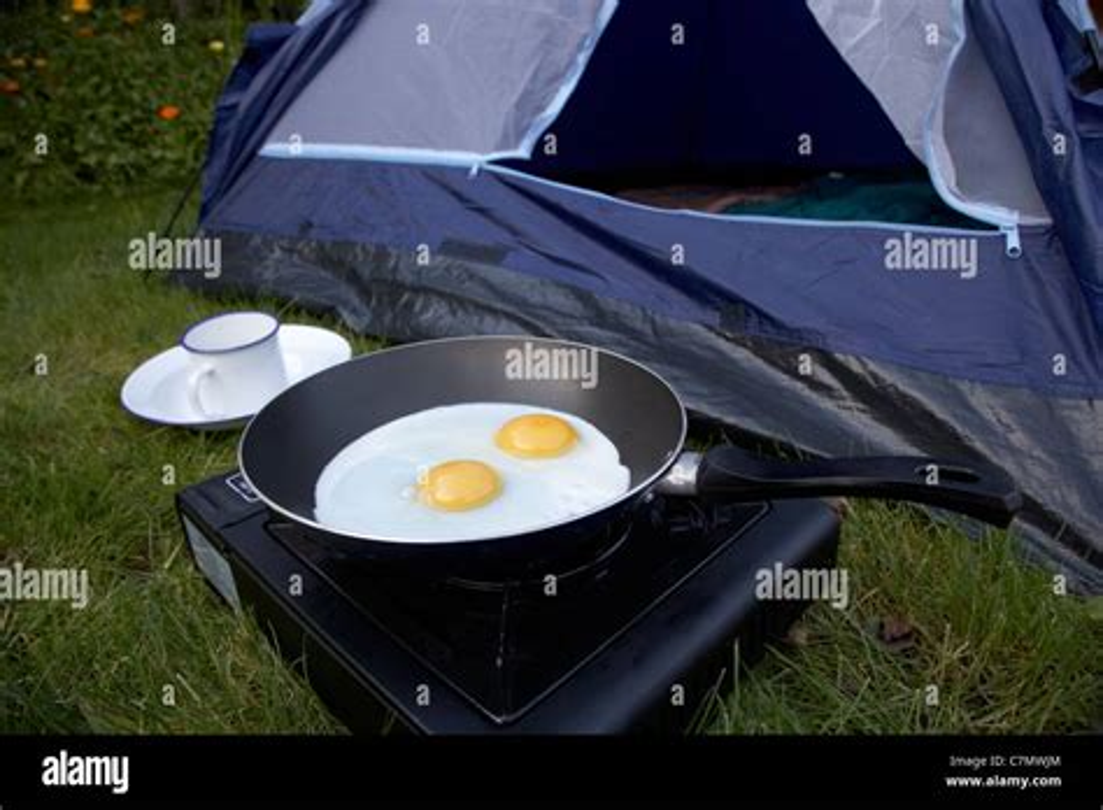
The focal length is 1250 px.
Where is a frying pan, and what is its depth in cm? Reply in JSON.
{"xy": [580, 394], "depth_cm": 78.9}
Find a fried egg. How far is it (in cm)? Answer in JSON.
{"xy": [468, 473], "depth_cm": 70.9}
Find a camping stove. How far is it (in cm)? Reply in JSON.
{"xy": [517, 627], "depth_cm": 64.5}
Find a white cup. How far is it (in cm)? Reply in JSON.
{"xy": [233, 364], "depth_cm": 98.0}
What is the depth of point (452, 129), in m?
1.259
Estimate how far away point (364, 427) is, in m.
0.783
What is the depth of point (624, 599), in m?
0.665
